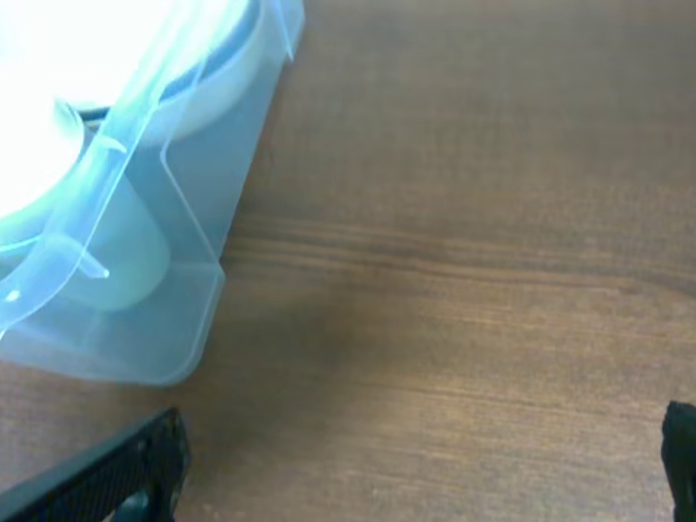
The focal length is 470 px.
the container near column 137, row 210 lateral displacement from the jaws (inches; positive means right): -5.8
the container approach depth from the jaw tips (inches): 6.5
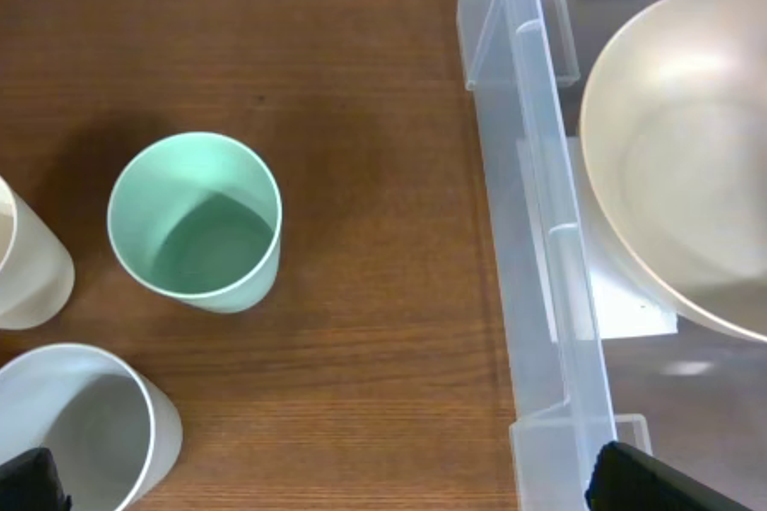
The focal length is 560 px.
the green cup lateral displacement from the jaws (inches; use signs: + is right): -2.9
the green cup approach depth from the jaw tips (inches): 8.8
